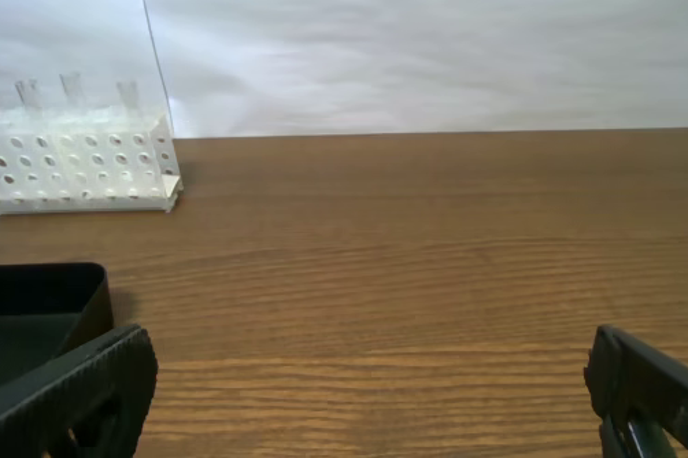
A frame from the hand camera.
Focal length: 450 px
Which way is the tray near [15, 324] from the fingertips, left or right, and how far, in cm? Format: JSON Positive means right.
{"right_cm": -26.8}
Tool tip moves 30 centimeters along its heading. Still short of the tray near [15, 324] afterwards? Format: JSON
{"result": false}
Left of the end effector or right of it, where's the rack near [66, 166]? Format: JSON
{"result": "left"}
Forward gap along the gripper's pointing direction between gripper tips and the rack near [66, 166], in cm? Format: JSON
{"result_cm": 29.1}
